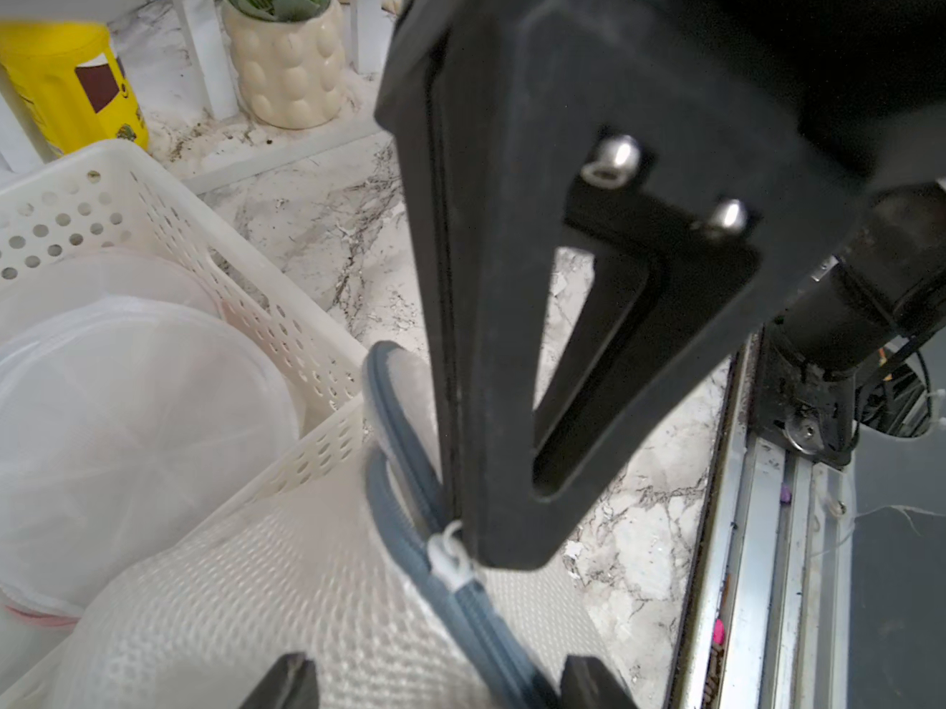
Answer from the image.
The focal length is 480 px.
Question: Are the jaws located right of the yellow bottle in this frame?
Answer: Yes.

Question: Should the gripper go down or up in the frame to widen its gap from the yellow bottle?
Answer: down

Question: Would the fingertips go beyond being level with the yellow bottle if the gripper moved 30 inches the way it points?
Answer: Yes.

